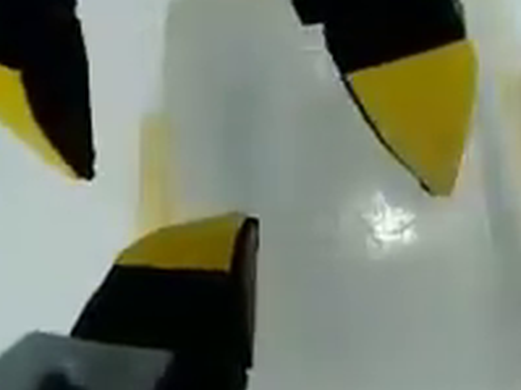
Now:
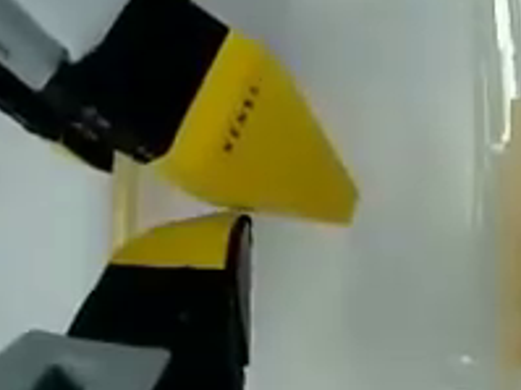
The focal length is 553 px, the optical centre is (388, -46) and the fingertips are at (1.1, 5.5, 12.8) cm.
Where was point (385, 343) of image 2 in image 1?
[372, 364]
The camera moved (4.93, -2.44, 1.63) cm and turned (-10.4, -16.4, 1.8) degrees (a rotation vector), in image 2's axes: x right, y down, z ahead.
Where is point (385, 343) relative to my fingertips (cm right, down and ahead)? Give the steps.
Match in image 1: (372, 364)
Lens distortion: significant, but it mostly cancels in the depth
Without the rotation = (372, 364) rotated by (10.4, 16.4, -1.8) degrees = (538, 234)
Parallax in x = 538 - 385 = 153 px
Pixels from centre = 538 - 388 = 150 px
Depth = (focal length * move right - pixels from centre * move ahead) / parallax = (553 * 4.93 - 150 * 1.63) / 153 = (2726.29 - 244.5) / 153 = 2481.79 / 153 = 16.2 cm
Right of the camera ~ -0.1 cm
Down from the camera ~ 13.9 cm
Offset = (right, down, depth) - fingertips = (-0.1, 13.9, 16.2) - (1.1, 5.5, 12.8) = (-1.2, 8.4, 3.4) cm
If I closed now, would that point be between the fingertips? no
